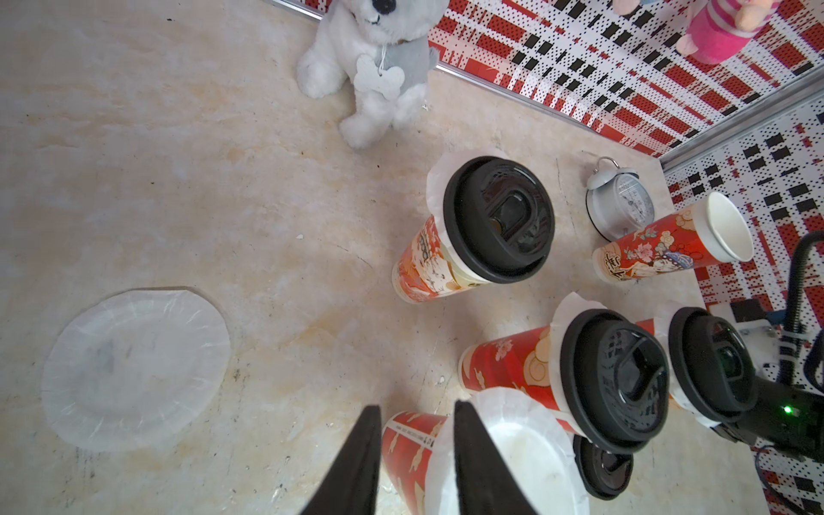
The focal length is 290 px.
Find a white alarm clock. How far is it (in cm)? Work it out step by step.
Position in the image: (619, 202)
Edges: (588, 211), (640, 182)
Size in the image = √((640 − 588)² + (211 − 182)²) = 60 px
Real size ≈ 11.2 cm
Depth = focal length × real size ÷ size in the image = 290 × 11.2 ÷ 60 = 54.1 cm
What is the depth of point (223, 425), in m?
0.249
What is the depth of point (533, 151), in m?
0.532
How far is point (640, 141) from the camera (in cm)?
71.4
